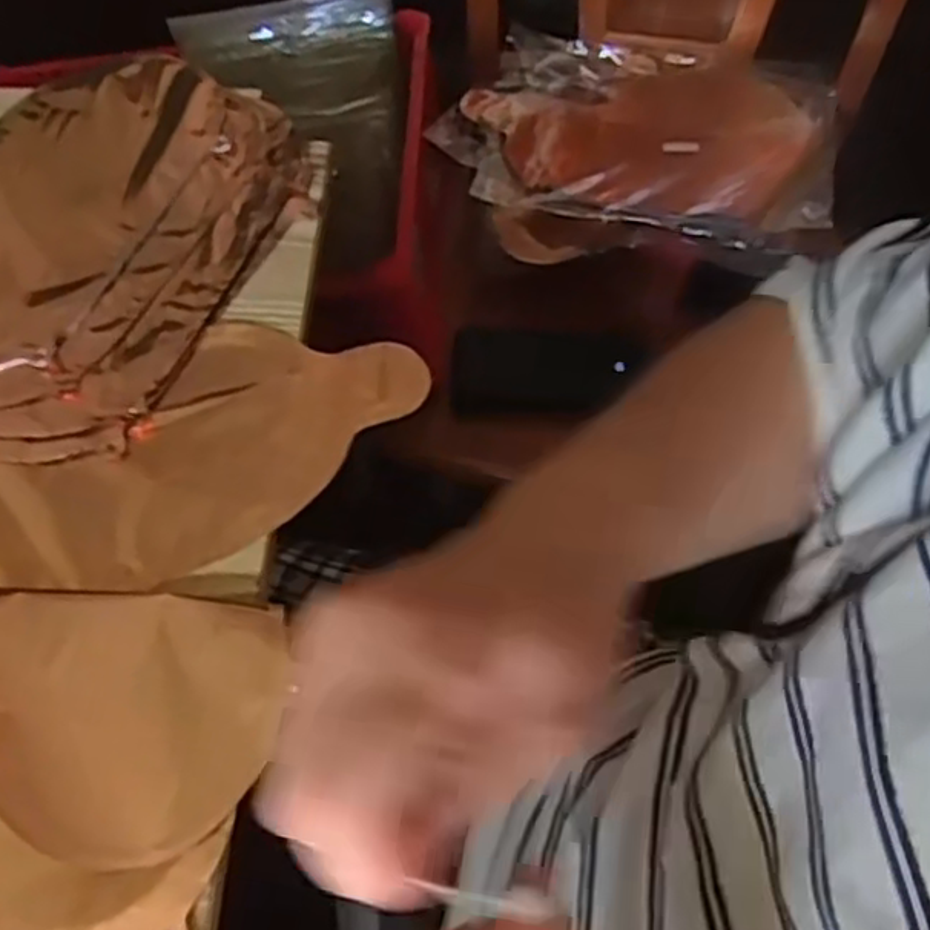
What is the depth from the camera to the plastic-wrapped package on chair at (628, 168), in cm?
84.6
